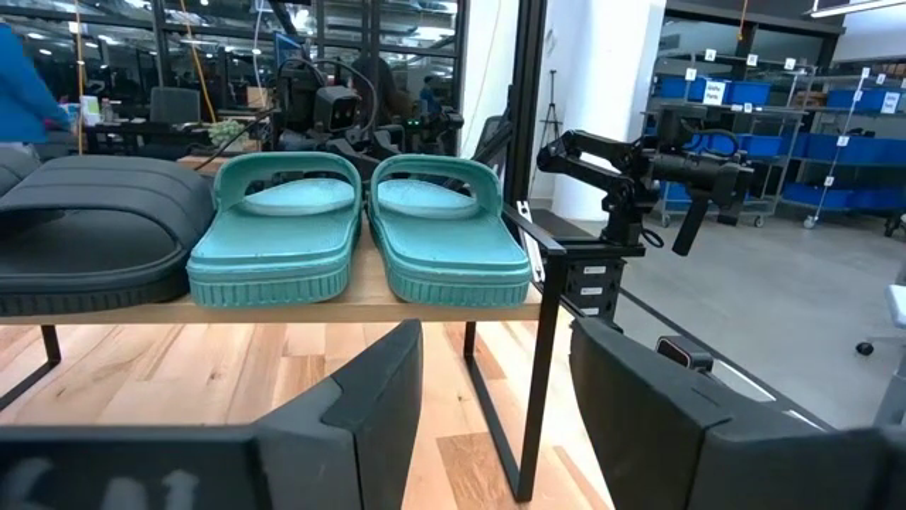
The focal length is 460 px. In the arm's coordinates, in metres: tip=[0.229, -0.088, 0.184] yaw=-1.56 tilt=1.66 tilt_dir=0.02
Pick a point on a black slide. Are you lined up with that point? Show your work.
Black slide: pixel (105, 214)
Spot straight below the gripper: below the picture
Error right in the picture ≈ -0.200 m
Error up in the picture ≈ 0.139 m
Picture right, in the arm's axes = (cos(yaw), sin(yaw)) = (cos(-1.56), sin(-1.56)) = (0.011, -1.000)
Picture up, in the arm's axes = (-sin(yaw), cos(yaw)) = (1.000, 0.011)
Move = error right * picture right + error up * picture up = -0.200 * (0.011, -1.000) + 0.139 * (1.000, 0.011) = (0.137, 0.202) m
Target = tip + move = (0.229, -0.088) + (0.137, 0.202) = (0.366, 0.114) m
Distance to move = sqrt(0.137^2 + 0.202^2) = 0.244 m
Lined up (within 0.02 m)? 0.244 >= 0.02, so no
